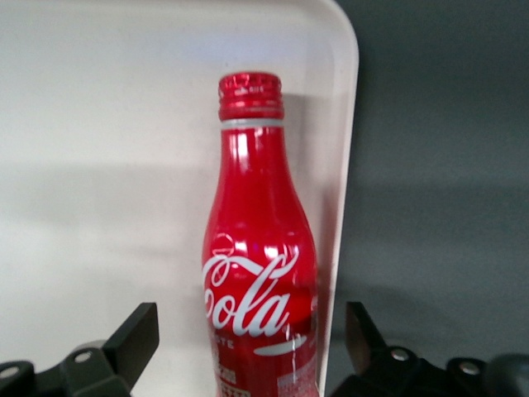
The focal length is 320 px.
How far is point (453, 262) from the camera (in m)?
0.181
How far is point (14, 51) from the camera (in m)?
0.178
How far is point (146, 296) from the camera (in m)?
0.192
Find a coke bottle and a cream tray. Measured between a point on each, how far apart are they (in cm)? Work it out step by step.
Coke bottle: at (259, 247), depth ~ 13.5 cm
Cream tray: at (107, 124), depth ~ 18.1 cm
Gap across the image ~ 10.8 cm
Depth gap = 18.1 - 13.5 = 4.6 cm
Straight-line distance = sqrt(gap across the image**2 + depth gap**2) = sqrt(10.8**2 + 4.6**2) = 11.7 cm
